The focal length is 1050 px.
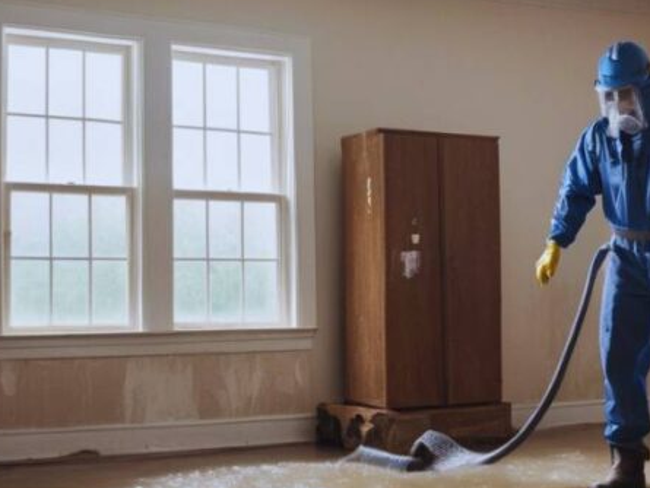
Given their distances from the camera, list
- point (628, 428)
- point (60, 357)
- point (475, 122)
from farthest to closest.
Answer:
point (475, 122) > point (60, 357) > point (628, 428)

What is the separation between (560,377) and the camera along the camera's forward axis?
4.26 metres

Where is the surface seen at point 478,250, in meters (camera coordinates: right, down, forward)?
(0.85, 0.04, 5.81)

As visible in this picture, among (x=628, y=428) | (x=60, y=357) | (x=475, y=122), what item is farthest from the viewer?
(x=475, y=122)

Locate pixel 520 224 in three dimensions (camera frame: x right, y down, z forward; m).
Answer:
(1.24, -0.13, 6.61)

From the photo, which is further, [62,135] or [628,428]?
[62,135]

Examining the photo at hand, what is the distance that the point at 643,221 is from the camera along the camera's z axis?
13.3ft

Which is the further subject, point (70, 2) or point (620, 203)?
point (70, 2)

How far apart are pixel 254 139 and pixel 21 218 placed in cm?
134

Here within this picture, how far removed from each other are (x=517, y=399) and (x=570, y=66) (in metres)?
2.20

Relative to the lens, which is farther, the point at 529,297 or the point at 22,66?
the point at 529,297

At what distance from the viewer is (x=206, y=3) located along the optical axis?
5896 millimetres

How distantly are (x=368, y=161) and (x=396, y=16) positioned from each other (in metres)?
1.11

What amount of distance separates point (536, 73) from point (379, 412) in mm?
2598

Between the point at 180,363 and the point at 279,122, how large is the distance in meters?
1.48

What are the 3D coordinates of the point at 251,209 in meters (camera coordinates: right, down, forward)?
(-0.40, -0.19, 5.97)

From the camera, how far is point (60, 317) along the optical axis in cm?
551

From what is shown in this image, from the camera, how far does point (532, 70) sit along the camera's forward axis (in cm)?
670

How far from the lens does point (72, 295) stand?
218 inches

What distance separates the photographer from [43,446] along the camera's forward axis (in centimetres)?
538

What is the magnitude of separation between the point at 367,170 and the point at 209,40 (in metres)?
1.11

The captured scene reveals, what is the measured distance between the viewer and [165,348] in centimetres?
564

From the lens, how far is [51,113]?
559 centimetres
